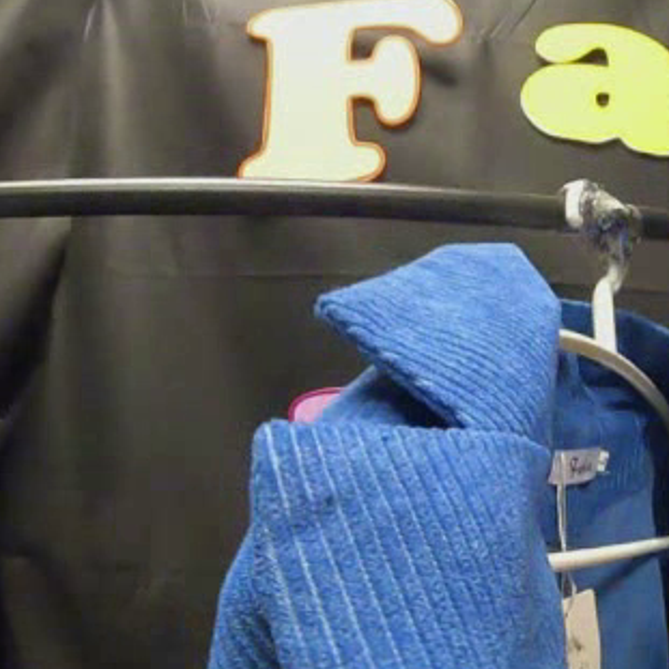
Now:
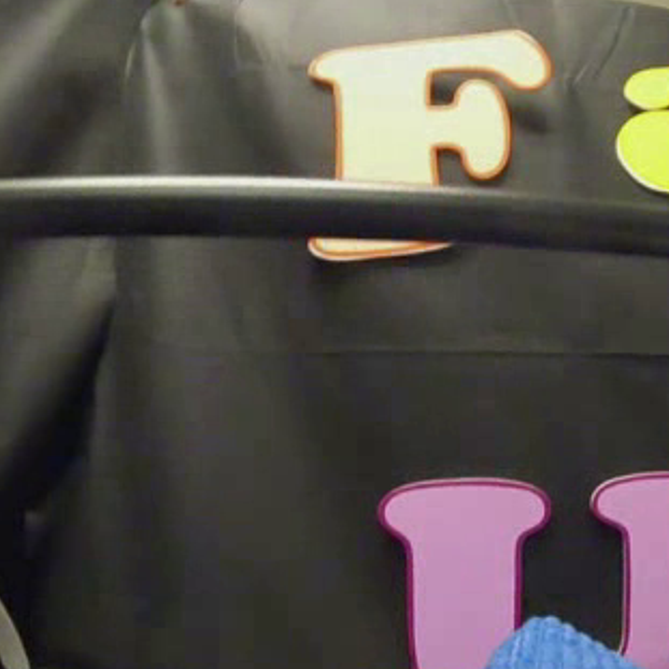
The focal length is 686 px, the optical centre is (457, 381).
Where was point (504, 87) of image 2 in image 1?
[418, 42]
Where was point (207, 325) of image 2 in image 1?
[150, 254]
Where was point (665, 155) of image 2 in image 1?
[567, 105]
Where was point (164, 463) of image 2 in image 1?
[110, 374]
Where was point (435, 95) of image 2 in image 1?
[356, 50]
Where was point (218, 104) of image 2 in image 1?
[165, 58]
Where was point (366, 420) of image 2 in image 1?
[285, 334]
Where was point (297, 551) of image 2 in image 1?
[219, 449]
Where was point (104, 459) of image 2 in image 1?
[60, 372]
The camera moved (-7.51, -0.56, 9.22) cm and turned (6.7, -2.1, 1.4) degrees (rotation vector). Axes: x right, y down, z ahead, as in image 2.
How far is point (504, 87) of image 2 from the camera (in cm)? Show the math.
Same point in image 1: (418, 42)
Lens distortion: too large to triangulate
Depth ≈ 68.6 cm
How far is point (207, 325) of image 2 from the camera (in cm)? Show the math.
Same point in image 1: (150, 254)
Lens distortion: too large to triangulate
Depth ≈ 59.1 cm
